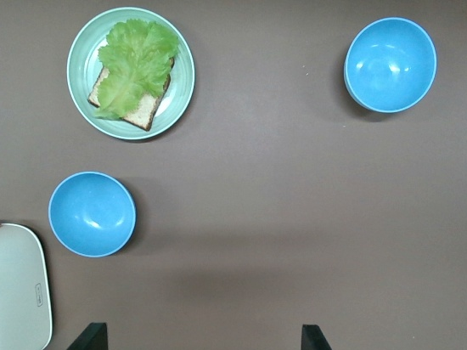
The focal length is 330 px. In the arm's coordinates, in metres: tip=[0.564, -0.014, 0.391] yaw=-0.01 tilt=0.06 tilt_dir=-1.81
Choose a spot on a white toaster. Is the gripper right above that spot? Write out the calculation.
White toaster: at (0, 284)
Going straight down, the gripper lands at: (224, 209)
Offset right in the picture ~ -0.308 m
Offset up in the picture ~ -0.080 m
Picture right, in the arm's axes = (cos(yaw), sin(yaw)) = (cos(-0.01), sin(-0.01)) = (1.000, -0.010)
Picture up, in the arm's axes = (-sin(yaw), cos(yaw)) = (0.010, 1.000)
Move = offset right * picture right + offset up * picture up = -0.308 * (1.000, -0.010) + (-0.080) * (0.010, 1.000) = (-0.309, -0.077) m
Goal = tip + move = (0.564, -0.014) + (-0.309, -0.077) = (0.255, -0.091) m
Length of the move = sqrt((-0.309)**2 + (-0.077)**2) = 0.318 m
Lined up (within 0.02 m)? 0.318 >= 0.02, so no
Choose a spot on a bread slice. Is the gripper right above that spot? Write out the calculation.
Bread slice: at (142, 116)
Going straight down, the gripper lands at: (224, 209)
Offset right in the picture ~ -0.127 m
Offset up in the picture ~ 0.153 m
Picture right, in the arm's axes = (cos(yaw), sin(yaw)) = (cos(-0.01), sin(-0.01)) = (1.000, -0.010)
Picture up, in the arm's axes = (-sin(yaw), cos(yaw)) = (0.010, 1.000)
Move = offset right * picture right + offset up * picture up = -0.127 * (1.000, -0.010) + 0.153 * (0.010, 1.000) = (-0.125, 0.154) m
Goal = tip + move = (0.564, -0.014) + (-0.125, 0.154) = (0.439, 0.140) m
Length of the move = sqrt((-0.125)**2 + 0.154**2) = 0.198 m
Lined up (within 0.02 m)? 0.198 >= 0.02, so no
